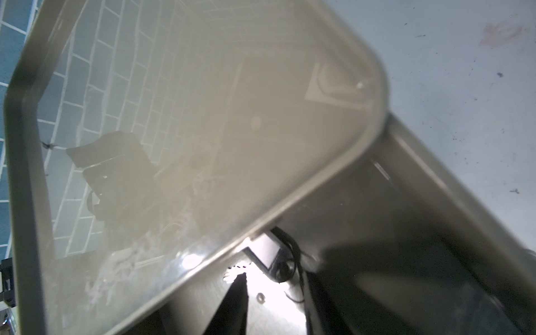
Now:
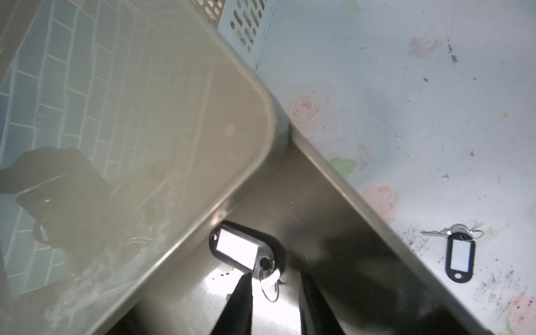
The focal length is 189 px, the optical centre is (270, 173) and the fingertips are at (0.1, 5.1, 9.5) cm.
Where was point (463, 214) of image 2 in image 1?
[534, 239]
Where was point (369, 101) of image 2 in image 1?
[423, 97]
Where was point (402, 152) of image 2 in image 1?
[460, 158]
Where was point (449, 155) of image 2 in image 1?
[522, 166]
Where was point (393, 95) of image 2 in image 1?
[454, 91]
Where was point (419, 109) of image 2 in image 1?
[487, 109]
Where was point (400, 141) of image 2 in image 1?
[458, 145]
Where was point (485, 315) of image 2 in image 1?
out of view
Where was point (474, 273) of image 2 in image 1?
out of view
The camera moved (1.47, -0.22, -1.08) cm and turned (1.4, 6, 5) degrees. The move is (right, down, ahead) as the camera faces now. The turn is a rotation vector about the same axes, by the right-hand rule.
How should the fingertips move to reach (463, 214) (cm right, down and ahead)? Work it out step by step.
In image 1: (534, 239)
Lens distortion: small
Corrected for the turn = (534, 239) rotated by (-1.4, -6, -5) degrees = (488, 216)
Disparity in x = 488 - 463 = 25 px
Pixels from centre = 488 - 270 = 218 px
Depth = (focal length · move right - pixels from centre · move ahead) / disparity = (189 · 1.47 - 218 · (-1.08)) / 25 = (277.83 - (-235.44)) / 25 = 513.27 / 25 = 20.5 cm
Right of the camera ≈ 21.0 cm
Down from the camera ≈ 4.2 cm
From the fingertips = (right, down, depth) - fingertips = (21.0, 4.2, 20.5) - (0.1, 5.1, 9.5) = (20.9, -0.9, 11.0) cm
Is that point where the fingertips would close? no
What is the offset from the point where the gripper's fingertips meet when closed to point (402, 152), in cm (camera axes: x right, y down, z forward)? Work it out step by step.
In image 1: (460, 158)
Lens distortion: small
Corrected for the turn = (460, 158) rotated by (-1.4, -6, -5) degrees = (422, 150)
Disparity in x = 422 - 402 = 20 px
Pixels from centre = 422 - 270 = 152 px
Depth = (focal length · move right - pixels from centre · move ahead) / disparity = (189 · 1.47 - 152 · (-1.08)) / 20 = (277.83 - (-164.16)) / 20 = 441.99 / 20 = 22.1 cm
Right of the camera = (x - centre x) · depth / focal length = (402 - 270) · 22.1 / 189 = 15.4 cm
Down from the camera = (y - centre y) · depth / focal length = (152 - 173) · 22.1 / 189 = -2.5 cm
From the fingertips = (right, down, depth) - fingertips = (15.4, -2.5, 22.1) - (0.1, 5.1, 9.5) = (15.3, -7.6, 12.6) cm
Is that point where the fingertips would close? no
